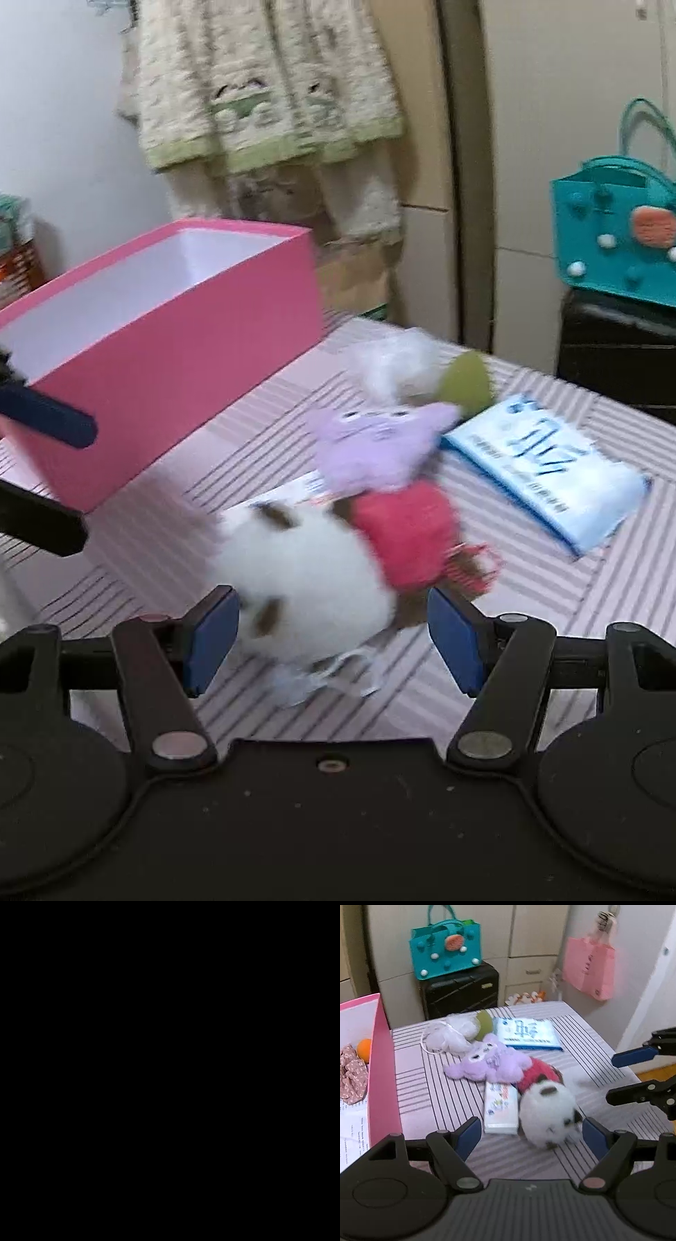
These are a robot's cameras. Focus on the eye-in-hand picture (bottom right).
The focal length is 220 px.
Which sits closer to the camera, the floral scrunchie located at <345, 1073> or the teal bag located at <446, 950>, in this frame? floral scrunchie
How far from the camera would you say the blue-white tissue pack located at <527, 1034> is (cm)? 38.6
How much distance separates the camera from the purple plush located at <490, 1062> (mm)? 294
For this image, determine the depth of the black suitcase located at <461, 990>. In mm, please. 839
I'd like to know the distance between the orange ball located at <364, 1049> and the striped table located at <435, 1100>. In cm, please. 15.5
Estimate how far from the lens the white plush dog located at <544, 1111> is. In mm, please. 227
